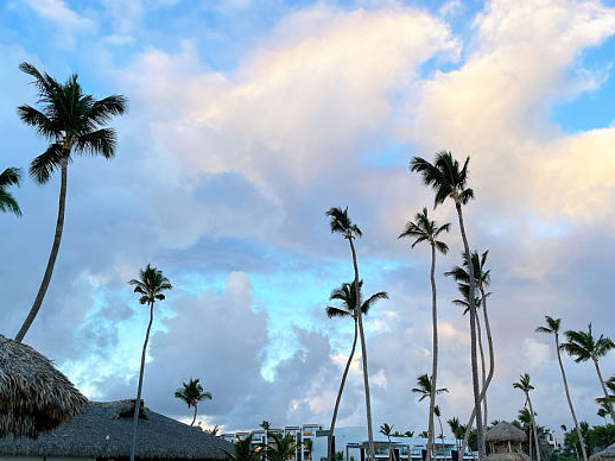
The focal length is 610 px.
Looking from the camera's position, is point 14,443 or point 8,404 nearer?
point 8,404

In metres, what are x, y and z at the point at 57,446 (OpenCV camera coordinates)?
(-12.70, 10.95, 31.26)

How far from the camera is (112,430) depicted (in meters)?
36.1

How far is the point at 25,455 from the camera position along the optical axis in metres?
30.3

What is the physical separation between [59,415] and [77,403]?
20.7 inches

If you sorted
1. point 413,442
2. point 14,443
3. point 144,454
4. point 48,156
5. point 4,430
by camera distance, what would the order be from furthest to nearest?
point 413,442 → point 144,454 → point 14,443 → point 48,156 → point 4,430

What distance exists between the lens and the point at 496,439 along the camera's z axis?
50507 mm

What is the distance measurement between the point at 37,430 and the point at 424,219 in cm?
2569

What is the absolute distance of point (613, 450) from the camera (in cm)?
5379

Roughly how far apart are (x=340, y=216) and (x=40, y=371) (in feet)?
87.1

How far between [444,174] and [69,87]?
20779 millimetres

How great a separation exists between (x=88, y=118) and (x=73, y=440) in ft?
63.9

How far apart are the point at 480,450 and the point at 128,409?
2235cm

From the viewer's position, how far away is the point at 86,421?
36017 millimetres

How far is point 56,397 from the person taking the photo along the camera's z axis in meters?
15.2

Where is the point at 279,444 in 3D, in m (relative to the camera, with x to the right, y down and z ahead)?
(-1.55, 12.01, 34.18)

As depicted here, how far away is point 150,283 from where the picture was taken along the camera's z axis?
42998 mm

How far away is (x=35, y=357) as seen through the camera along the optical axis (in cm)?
1571

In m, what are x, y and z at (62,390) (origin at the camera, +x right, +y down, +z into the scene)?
(-6.21, 4.05, 15.57)

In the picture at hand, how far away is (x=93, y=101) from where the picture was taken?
68.3 ft

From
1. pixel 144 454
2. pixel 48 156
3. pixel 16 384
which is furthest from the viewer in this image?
pixel 144 454

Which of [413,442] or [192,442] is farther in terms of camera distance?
[413,442]

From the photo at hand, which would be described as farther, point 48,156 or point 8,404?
point 48,156
